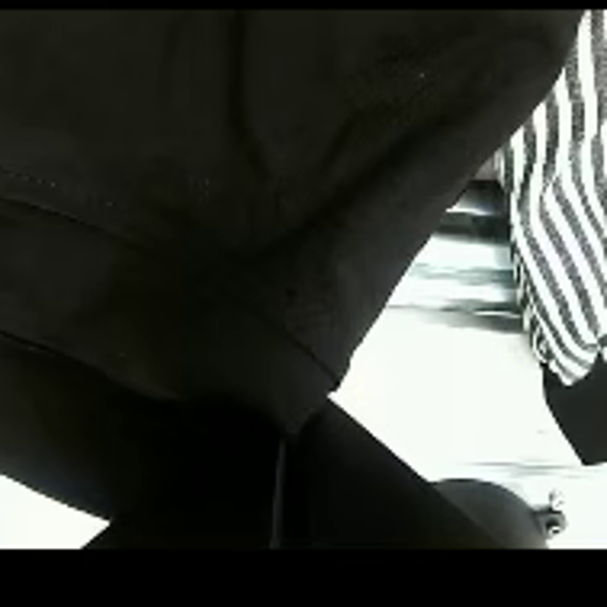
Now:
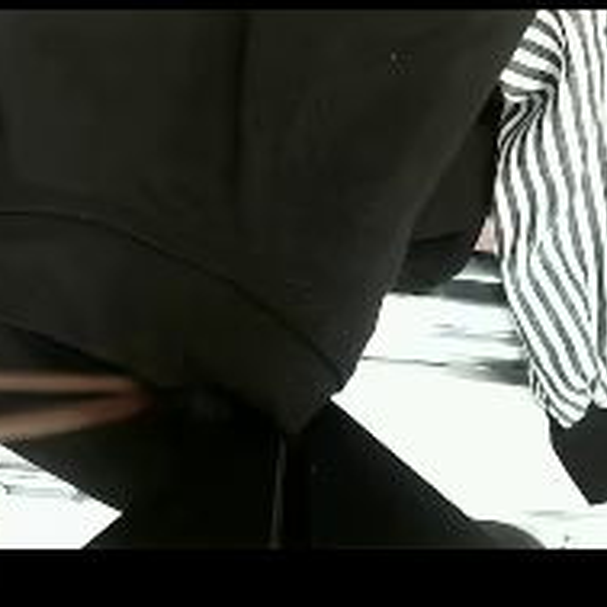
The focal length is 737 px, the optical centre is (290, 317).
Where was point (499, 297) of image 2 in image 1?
[497, 233]
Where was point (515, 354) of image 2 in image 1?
[508, 297]
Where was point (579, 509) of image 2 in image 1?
[567, 462]
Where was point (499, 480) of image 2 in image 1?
[484, 434]
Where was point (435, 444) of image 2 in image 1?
[416, 398]
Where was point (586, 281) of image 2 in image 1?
[606, 219]
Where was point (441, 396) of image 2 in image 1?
[425, 346]
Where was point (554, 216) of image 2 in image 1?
[577, 143]
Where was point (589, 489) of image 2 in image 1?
[583, 448]
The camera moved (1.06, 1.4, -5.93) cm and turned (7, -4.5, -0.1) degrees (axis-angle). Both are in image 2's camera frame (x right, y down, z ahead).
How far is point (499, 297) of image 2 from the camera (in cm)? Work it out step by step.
Same point in image 1: (497, 233)
Lens distortion: small
With the camera's turn undone = (497, 233) rotated by (-7, 4.5, 0.1) degrees = (560, 323)
Parallax in x = 560 − 499 = 61 px
Pixels from centre = 560 − 290 = 270 px
Depth = (focal length × move right − pixels from centre × move ahead) ÷ parallax = (737 × 1.06 − 270 × (-5.93)) ÷ 61 = (781.22 − (-1601.1)) ÷ 61 = 2382.32 ÷ 61 = 39.1 cm
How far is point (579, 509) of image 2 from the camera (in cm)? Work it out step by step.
Same point in image 1: (567, 462)
Lens distortion: small
With the camera's turn undone = (567, 462) rotated by (-7, 4.5, 0.1) degrees = (646, 566)
Parallax in x = 646 − 579 = 67 px
Pixels from centre = 646 − 290 = 356 px
Depth = (focal length × move right − pixels from centre × move ahead) ÷ parallax = (737 × 1.06 − 356 × (-5.93)) ÷ 67 = (781.22 − (-2111.08)) ÷ 67 = 2892.3 ÷ 67 = 43.2 cm
